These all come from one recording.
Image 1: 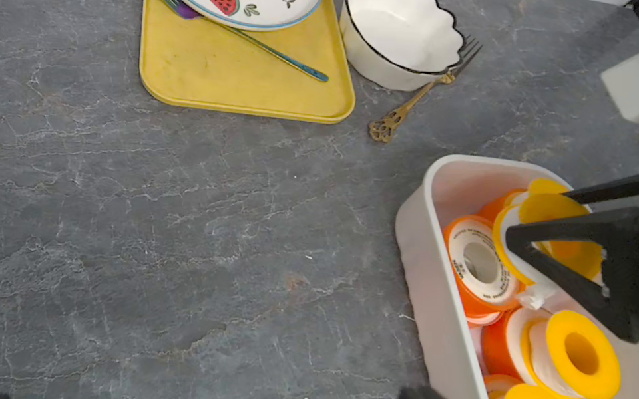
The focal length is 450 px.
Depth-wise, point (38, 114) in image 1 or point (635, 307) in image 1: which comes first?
Point (635, 307) in image 1.
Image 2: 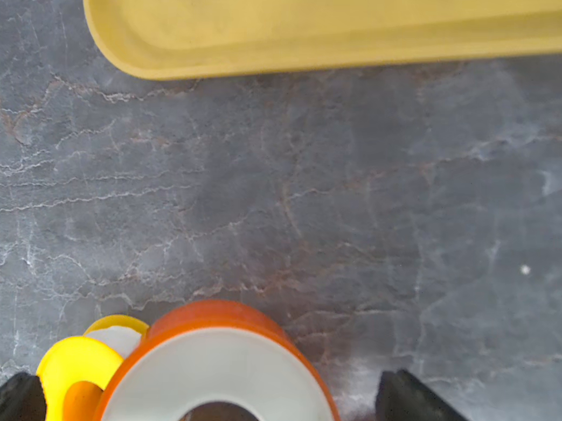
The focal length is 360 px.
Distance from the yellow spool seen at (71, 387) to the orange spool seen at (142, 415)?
Approx. 53 mm.
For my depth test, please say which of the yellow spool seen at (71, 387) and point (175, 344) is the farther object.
The yellow spool seen at (71, 387).
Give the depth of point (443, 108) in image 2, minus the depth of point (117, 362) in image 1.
-171 mm.
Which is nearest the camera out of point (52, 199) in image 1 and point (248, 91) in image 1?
Point (52, 199) in image 1.
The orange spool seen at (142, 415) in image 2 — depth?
Approx. 99 mm.
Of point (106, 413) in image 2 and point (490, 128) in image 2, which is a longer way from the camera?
Point (490, 128) in image 2.
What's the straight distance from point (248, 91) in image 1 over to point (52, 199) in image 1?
Approx. 211 mm.
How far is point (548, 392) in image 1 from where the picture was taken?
Approx. 376 mm.
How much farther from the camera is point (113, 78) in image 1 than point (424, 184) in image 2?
253 mm.
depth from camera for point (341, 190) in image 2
Approx. 128 mm.
